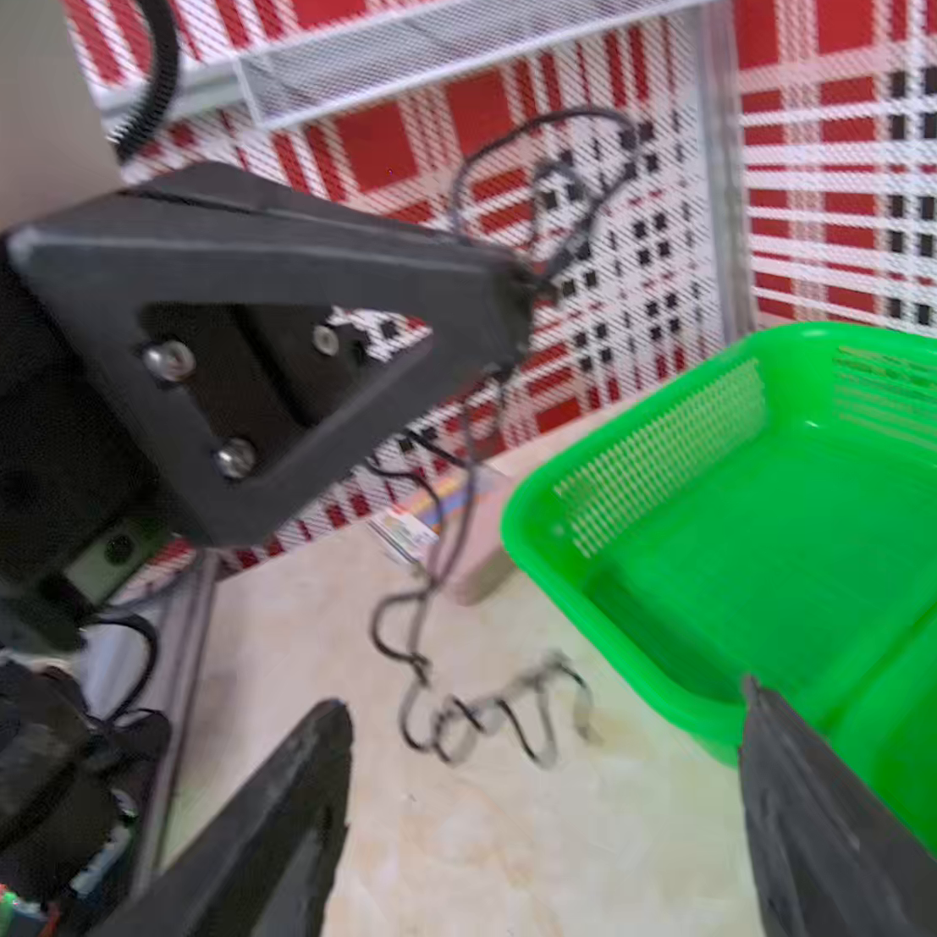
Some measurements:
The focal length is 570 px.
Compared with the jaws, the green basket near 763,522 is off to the right.
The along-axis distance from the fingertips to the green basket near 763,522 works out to 33.0 cm.
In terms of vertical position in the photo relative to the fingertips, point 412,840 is further down.
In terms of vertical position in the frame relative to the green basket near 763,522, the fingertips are further down.
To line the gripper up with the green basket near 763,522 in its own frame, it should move 18.9 cm right and 20.3 cm down.
